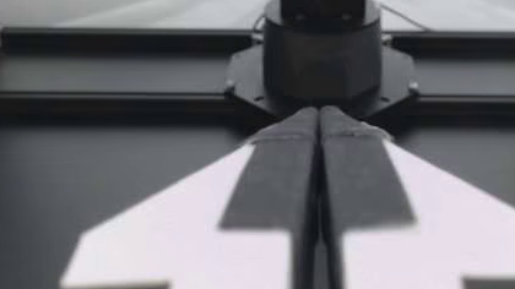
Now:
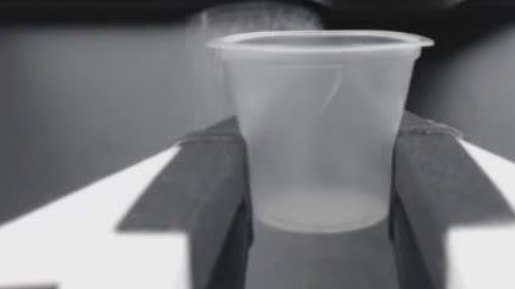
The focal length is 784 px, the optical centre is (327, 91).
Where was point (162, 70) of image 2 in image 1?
[146, 166]
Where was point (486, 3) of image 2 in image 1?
[395, 113]
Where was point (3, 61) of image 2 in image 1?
[15, 157]
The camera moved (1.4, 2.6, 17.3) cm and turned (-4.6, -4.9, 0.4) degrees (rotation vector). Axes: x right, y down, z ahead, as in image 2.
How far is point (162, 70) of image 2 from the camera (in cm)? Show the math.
Match in image 1: (146, 166)
Lens distortion: small
Corrected for the turn = (146, 166) rotated by (4.6, 4.9, -0.4) degrees = (216, 103)
Disparity in x = 216 - 162 = 54 px
Pixels from centre = 216 - 327 = -111 px
Depth = (focal length · move right - pixels from centre · move ahead) / disparity = (784 · 1.4 - (-111) · 17.3) / 54 = (1097.6 - (-1920.3)) / 54 = 3017.9 / 54 = 55.9 cm
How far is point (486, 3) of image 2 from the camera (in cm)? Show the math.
Match in image 1: (395, 113)
Lens distortion: small
Corrected for the turn = (395, 113) rotated by (4.6, 4.9, -0.4) degrees = (463, 49)
Disparity in y = 49 - 3 = 46 px
Pixels from centre = 49 - 91 = -42 px
Depth = (focal length · move down - pixels from centre · move ahead) / disparity = (784 · 2.6 - (-42) · 17.3) / 46 = (2038.4 - (-726.6)) / 46 = 2765 / 46 = 60.1 cm
